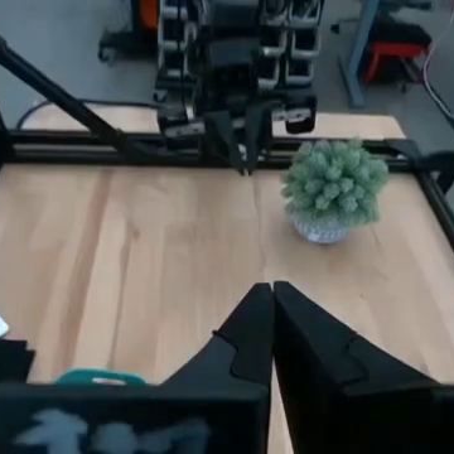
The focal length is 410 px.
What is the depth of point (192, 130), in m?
0.480
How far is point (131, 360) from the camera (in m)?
0.468
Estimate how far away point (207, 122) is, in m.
0.451
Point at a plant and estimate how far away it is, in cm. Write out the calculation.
Position in the image: (336, 177)
Opposite edges: (285, 184), (384, 184)
Span in the image = 384 − 285 = 99 px
Real span ≈ 12.8 cm
Depth = focal length × real span / span in the image = 410 × 12.8 / 99 = 53.0 cm
